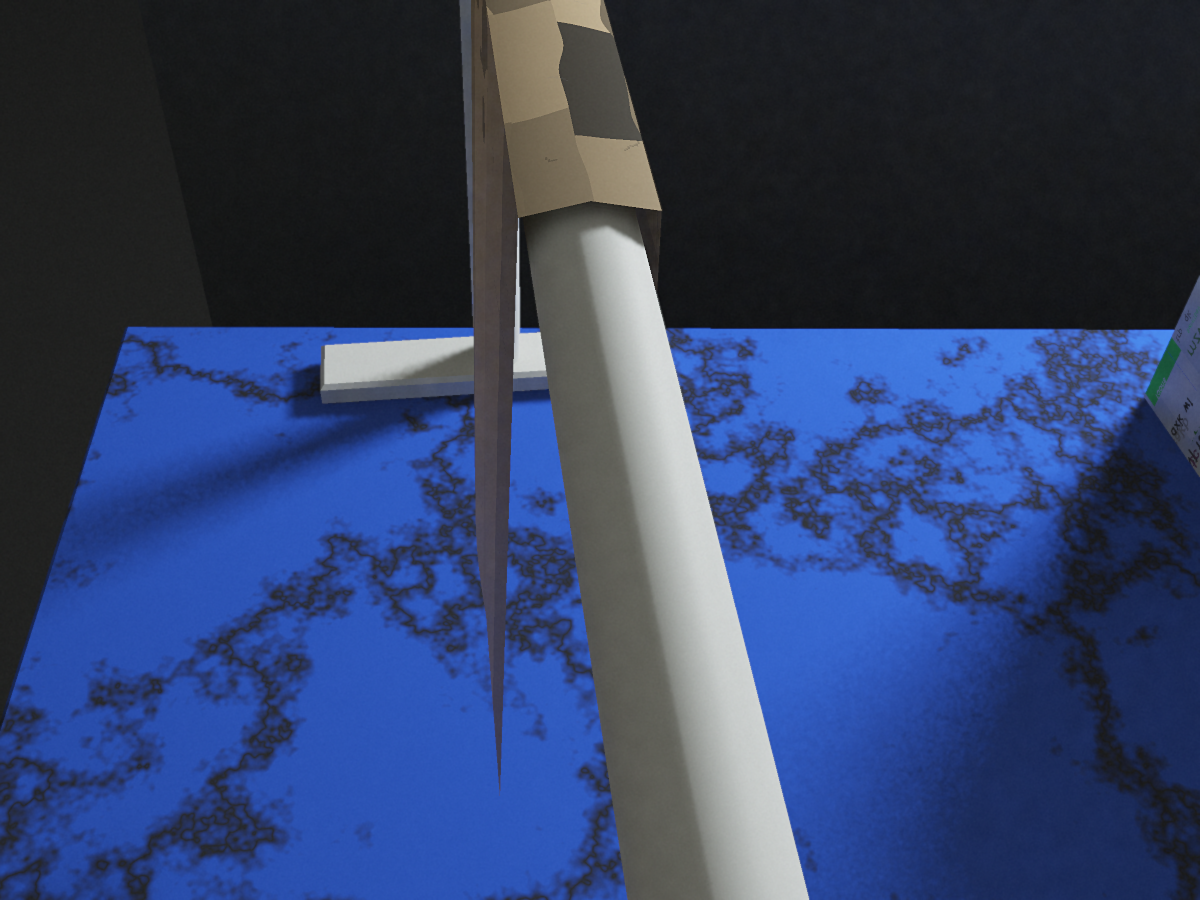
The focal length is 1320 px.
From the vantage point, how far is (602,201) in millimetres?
225

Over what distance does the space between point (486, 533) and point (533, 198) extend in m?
0.166

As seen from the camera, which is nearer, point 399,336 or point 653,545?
point 653,545

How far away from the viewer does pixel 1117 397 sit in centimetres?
61.9

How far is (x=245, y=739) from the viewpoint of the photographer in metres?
0.476

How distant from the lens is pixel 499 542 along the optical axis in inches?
12.43

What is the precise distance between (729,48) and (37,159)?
4.767 ft

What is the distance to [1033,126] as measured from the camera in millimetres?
761

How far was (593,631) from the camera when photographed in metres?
0.175

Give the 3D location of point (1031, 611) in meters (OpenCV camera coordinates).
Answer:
(0.173, 0.065, 0.530)

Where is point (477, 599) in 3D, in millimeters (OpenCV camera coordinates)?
(-49, 59, 524)

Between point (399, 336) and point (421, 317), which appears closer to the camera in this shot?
point (399, 336)

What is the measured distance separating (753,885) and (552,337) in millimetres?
98

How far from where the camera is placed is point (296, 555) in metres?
0.536

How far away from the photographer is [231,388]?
601 mm

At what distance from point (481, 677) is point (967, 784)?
0.182 metres

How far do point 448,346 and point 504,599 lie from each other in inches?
12.44

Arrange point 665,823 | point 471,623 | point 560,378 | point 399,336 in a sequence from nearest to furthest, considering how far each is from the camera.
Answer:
1. point 665,823
2. point 560,378
3. point 471,623
4. point 399,336

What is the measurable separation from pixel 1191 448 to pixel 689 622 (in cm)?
49.0

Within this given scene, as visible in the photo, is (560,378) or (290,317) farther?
(290,317)

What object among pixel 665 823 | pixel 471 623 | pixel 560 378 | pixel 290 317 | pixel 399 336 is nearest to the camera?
pixel 665 823

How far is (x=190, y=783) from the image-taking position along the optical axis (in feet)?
1.520

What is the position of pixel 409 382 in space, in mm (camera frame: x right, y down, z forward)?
(-86, -30, 593)
